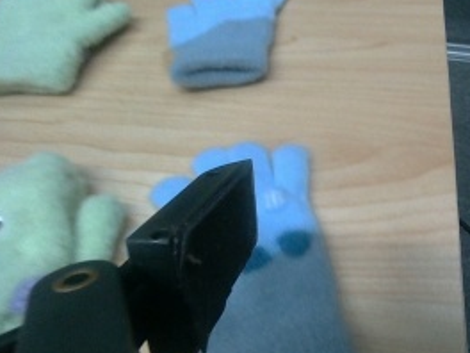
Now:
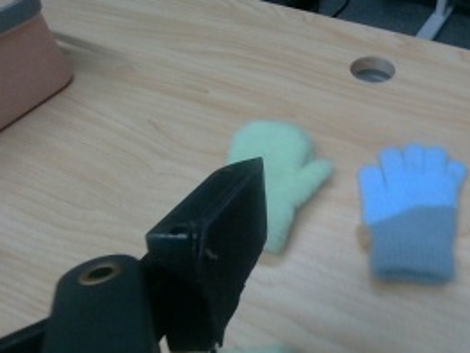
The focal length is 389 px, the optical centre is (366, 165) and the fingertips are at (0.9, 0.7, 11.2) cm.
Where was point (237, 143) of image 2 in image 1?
[4, 0]
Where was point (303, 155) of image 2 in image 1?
out of view
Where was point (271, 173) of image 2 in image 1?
[47, 17]
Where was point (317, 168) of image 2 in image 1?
[111, 10]
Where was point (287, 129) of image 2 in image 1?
out of view
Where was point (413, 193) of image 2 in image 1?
[224, 14]
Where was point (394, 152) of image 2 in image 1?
out of view
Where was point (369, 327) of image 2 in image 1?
[176, 132]
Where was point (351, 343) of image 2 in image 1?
[155, 149]
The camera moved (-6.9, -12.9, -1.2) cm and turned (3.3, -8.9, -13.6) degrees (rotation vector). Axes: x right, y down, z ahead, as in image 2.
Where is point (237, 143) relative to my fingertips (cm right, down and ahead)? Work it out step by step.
In image 1: (4, 0)
Lens distortion: small
Without the rotation = (4, 0) rotated by (-3.3, 8.9, 13.6) degrees = (148, -21)
Parallax in y = -21 - 143 = -164 px
Pixels from centre = -21 - 165 = -186 px
Depth = (focal length * move down - pixels from centre * move ahead) / parallax = (389 * (-12.9) - (-186) * (-1.2)) / (-164) = (-5018.1 - 223.2) / (-164) = -5241.3 / (-164) = 32.0 cm
Right of the camera = (x - centre x) * depth / focal length = (237 - 366) * 32.0 / 389 = -10.6 cm
Down from the camera = (y - centre y) * depth / focal length = (143 - 165) * 32.0 / 389 = -1.8 cm
Offset = (right, down, depth) - fingertips = (-10.6, -1.8, 32.0) - (0.9, 0.7, 11.2) = (-11.5, -2.5, 20.8) cm
If I closed now, would that point be between the fingertips? no
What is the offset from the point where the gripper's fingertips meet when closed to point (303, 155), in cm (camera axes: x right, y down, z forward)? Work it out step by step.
In image 1: out of view, so can't triangulate
Estimated depth ~ 30.9 cm
Right of the camera = (x - centre x) * depth / focal length = (303 - 366) * 30.9 / 389 = -5.0 cm
Down from the camera = (y - centre y) * depth / focal length = (155 - 165) * 30.9 / 389 = -0.8 cm
Offset = (right, down, depth) - fingertips = (-5.0, -0.8, 30.9) - (0.9, 0.7, 11.2) = (-5.9, -1.5, 19.7) cm
If I closed now, would that point be between the fingertips? no
